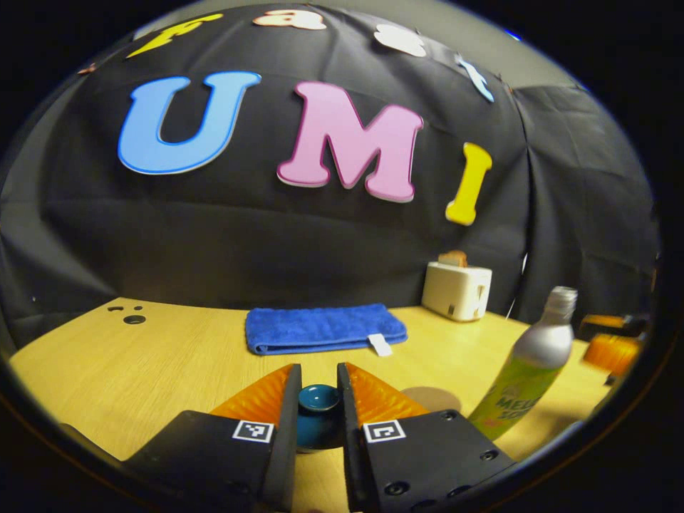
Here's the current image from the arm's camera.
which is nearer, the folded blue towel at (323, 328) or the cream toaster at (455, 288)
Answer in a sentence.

Between the cream toaster at (455, 288) and the folded blue towel at (323, 328), the nearer to the camera turns out to be the folded blue towel.

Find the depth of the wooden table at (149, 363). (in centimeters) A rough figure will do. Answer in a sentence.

The photo places the wooden table at (149, 363) at a depth of 20 centimeters.

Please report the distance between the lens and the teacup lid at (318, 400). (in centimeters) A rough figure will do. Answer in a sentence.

In camera coordinates, the teacup lid at (318, 400) has a depth of 10 centimeters.

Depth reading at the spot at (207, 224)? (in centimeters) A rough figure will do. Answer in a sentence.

Seen from the camera, the spot at (207, 224) lies at a depth of 44 centimeters.

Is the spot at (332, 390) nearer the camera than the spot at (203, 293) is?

Yes.

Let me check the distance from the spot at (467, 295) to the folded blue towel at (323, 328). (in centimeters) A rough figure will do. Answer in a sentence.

The distance from the spot at (467, 295) to the folded blue towel at (323, 328) is 40 centimeters.

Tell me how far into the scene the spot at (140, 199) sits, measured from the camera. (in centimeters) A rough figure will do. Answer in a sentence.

From where the picture was taken, the spot at (140, 199) is about 36 centimeters away.

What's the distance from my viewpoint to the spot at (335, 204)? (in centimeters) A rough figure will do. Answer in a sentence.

Looking through the camera, the spot at (335, 204) is about 53 centimeters away.

